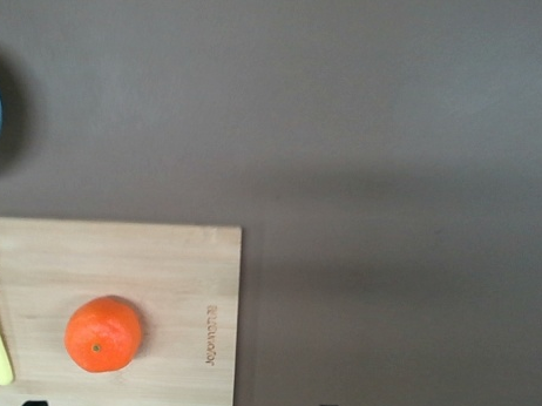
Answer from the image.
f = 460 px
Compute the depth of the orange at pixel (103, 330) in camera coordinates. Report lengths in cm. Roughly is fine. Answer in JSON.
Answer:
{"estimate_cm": 43}
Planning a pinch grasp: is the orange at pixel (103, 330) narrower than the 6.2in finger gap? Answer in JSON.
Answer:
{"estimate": true}
